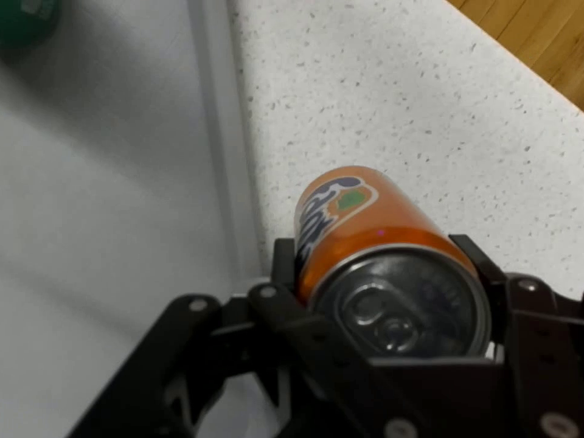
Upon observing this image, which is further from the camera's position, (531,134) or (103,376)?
(103,376)

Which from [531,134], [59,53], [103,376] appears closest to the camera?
[59,53]

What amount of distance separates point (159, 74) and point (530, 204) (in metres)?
0.217

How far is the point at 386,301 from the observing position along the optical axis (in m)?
0.137

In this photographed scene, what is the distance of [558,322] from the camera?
0.322 ft

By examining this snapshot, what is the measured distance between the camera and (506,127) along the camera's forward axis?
0.241 m

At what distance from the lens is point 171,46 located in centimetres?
21.5

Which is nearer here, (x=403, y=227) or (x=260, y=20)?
(x=403, y=227)

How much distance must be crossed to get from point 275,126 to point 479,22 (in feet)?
3.298

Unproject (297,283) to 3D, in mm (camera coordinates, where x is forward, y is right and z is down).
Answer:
(144, 2, 21)

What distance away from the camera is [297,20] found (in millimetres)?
217

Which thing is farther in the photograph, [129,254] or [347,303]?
[129,254]

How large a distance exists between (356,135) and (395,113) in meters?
0.024

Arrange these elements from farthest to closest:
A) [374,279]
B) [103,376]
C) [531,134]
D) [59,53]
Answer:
[103,376]
[531,134]
[59,53]
[374,279]

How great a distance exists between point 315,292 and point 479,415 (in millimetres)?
63

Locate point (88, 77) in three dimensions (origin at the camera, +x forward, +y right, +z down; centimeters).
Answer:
(21.8, -10.0, -7.0)

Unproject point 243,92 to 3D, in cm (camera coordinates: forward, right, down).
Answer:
(22.7, -2.5, -6.5)

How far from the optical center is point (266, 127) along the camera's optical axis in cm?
23.4

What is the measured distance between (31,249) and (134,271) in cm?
5.6

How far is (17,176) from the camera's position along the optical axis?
9.13 inches

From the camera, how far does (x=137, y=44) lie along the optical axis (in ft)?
0.703

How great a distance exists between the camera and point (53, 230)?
0.796 feet

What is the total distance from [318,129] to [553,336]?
6.50 inches
